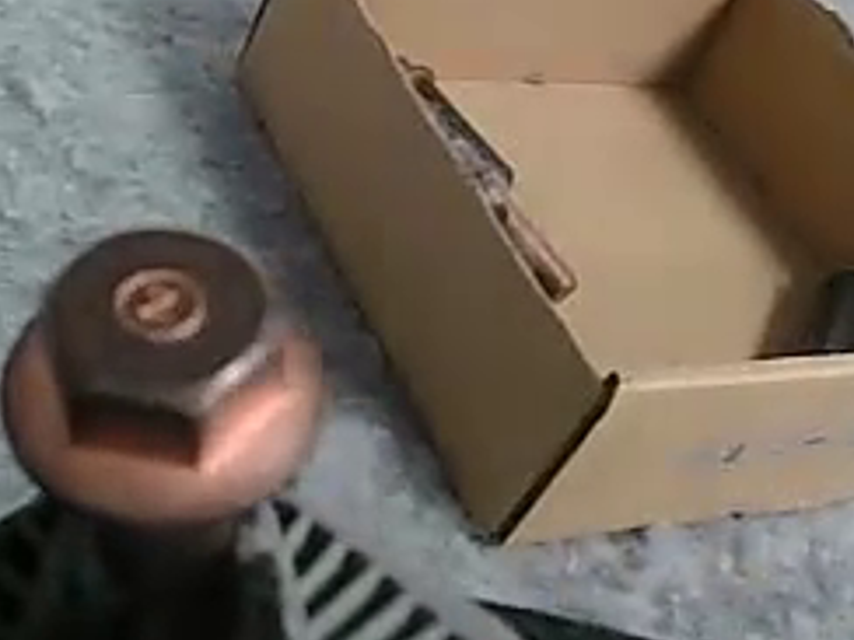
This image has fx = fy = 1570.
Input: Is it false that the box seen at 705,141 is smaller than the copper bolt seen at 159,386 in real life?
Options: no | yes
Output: yes
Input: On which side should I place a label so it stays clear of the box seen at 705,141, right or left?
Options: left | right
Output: left
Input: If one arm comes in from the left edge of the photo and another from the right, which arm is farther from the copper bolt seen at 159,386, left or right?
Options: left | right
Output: right
